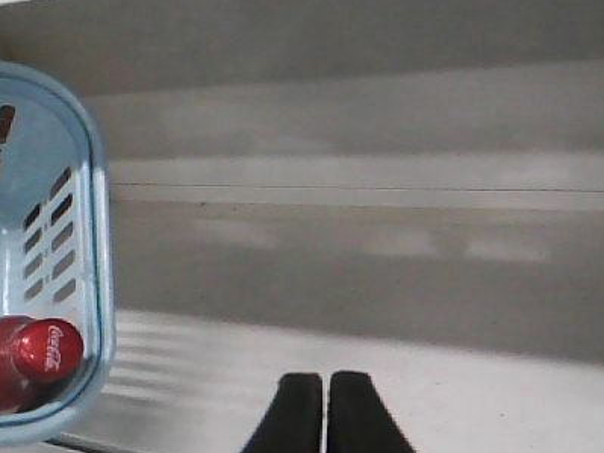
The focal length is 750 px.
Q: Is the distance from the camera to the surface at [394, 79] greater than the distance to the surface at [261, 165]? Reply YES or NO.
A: NO
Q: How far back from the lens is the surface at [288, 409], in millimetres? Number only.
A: 100
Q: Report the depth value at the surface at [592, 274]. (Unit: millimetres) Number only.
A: 522
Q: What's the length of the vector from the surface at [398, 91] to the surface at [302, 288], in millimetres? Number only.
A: 189
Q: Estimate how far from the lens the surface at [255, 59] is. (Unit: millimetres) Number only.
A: 695
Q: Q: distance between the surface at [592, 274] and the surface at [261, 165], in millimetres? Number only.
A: 353
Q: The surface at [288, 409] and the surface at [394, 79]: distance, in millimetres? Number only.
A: 561
